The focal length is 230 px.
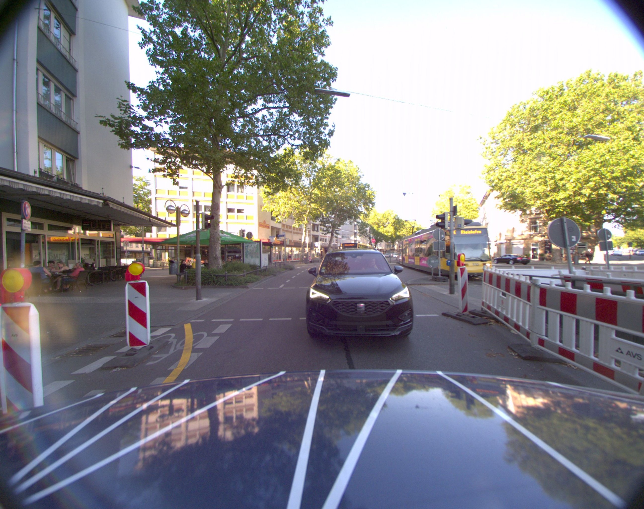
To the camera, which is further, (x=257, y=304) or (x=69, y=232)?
(x=69, y=232)

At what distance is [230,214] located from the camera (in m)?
31.1

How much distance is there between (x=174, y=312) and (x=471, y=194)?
206ft

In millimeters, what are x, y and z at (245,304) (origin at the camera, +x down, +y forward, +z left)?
(1594, 7688, 2654)

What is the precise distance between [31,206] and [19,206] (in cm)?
595

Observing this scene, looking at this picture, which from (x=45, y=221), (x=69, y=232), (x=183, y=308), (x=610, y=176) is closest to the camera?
(x=183, y=308)

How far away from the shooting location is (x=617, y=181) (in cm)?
2178

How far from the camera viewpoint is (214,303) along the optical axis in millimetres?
7732

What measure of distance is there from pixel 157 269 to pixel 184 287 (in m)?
21.5

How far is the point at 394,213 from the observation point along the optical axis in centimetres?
7745

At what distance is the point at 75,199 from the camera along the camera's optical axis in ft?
24.7

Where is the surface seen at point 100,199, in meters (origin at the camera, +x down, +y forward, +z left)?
(-2.13, 8.37, 8.24)

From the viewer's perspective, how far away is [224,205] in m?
30.8

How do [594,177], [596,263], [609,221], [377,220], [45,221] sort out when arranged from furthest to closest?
1. [377,220]
2. [609,221]
3. [596,263]
4. [594,177]
5. [45,221]

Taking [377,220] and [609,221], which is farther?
[377,220]

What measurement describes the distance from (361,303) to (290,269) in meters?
17.1

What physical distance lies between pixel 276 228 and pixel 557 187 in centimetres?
3636

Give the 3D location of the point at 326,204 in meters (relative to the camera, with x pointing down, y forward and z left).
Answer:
(-6.93, 30.08, -0.46)

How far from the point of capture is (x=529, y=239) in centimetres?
3906

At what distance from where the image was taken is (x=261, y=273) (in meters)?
15.0

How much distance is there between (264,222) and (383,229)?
47365mm

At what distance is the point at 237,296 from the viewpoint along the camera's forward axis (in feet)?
29.3
